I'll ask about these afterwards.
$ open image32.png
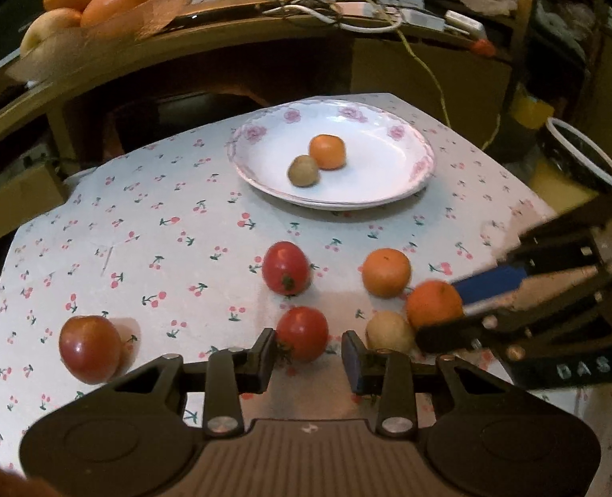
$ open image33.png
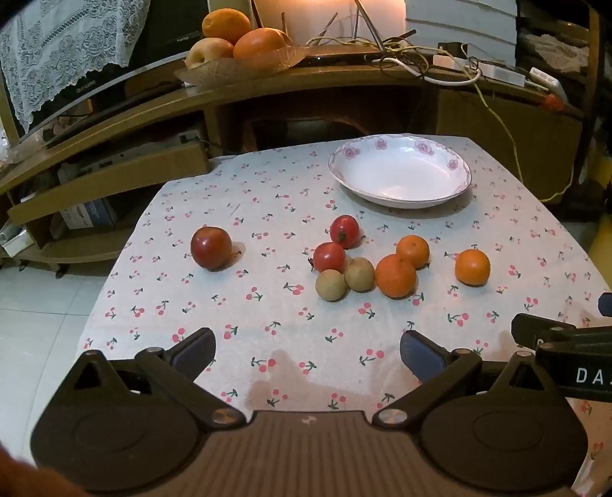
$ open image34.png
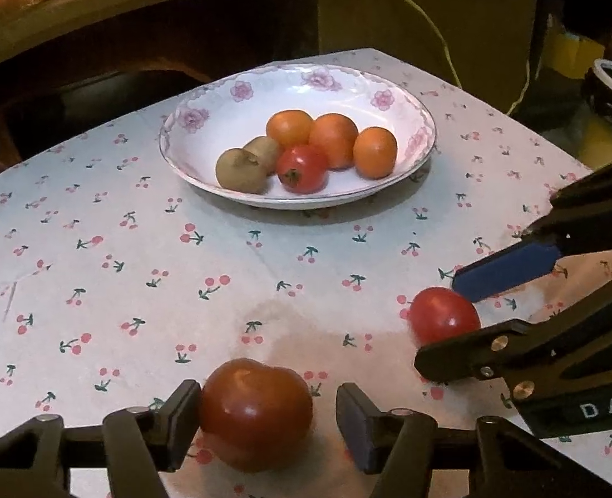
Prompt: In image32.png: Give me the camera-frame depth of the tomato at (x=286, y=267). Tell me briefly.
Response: It's about 15.3 centimetres away.

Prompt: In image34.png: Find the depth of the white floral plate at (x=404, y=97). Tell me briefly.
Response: 25.6 centimetres, roughly.

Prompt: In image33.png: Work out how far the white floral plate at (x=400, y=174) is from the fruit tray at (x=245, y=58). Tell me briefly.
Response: It's about 25.5 centimetres.

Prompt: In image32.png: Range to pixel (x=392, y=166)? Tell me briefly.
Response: The camera is 23.3 centimetres from pixel (x=392, y=166).

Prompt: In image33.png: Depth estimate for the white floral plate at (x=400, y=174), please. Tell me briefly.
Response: Somewhere near 31.3 centimetres.

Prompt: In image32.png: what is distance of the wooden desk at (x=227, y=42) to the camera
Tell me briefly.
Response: 24.5 centimetres or so.

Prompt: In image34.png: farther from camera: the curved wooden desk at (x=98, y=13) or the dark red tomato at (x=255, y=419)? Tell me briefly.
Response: The curved wooden desk, it's more distant.

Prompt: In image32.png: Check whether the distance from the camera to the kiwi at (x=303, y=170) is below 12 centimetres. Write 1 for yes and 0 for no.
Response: 0

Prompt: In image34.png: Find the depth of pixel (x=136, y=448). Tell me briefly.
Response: 7.3 centimetres, roughly.

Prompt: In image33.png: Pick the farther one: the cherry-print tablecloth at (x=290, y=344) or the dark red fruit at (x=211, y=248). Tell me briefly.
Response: the dark red fruit

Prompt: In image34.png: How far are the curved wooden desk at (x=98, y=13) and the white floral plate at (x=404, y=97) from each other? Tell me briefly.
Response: Around 22.7 centimetres.

